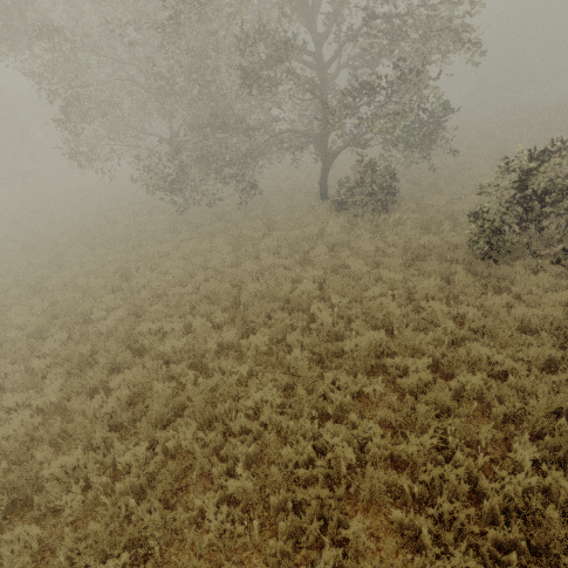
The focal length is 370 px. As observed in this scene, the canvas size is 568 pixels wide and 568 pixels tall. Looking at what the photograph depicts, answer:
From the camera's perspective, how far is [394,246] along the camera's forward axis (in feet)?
42.0

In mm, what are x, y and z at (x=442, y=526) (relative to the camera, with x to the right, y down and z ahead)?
(1946, 3010, 4738)

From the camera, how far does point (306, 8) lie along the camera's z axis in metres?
15.0

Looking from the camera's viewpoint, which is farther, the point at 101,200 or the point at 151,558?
the point at 101,200

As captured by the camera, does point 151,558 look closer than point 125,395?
Yes

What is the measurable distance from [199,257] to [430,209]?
9364 millimetres

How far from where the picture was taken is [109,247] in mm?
16859

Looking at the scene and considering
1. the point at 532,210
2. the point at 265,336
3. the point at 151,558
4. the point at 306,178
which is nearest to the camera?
the point at 151,558

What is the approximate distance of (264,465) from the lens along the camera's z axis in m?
5.49

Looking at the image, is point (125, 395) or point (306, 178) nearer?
point (125, 395)

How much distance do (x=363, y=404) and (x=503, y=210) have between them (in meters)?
6.58

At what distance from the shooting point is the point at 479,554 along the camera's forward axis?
4411 mm

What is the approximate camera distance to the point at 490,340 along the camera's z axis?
7376mm

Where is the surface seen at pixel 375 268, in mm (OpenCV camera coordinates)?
(2794, -465, 11827)

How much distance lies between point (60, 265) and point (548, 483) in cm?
1724

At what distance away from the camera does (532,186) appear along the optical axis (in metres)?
9.64

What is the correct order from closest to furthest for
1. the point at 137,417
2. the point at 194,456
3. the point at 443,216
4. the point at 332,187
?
the point at 194,456 < the point at 137,417 < the point at 443,216 < the point at 332,187

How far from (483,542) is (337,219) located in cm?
1203

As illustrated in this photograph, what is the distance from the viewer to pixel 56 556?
4.78 metres

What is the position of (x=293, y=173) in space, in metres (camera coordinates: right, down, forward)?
(0.62, -8.25, 28.36)

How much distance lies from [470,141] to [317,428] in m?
30.5

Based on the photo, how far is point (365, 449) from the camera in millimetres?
5670

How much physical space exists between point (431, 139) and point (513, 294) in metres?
9.55
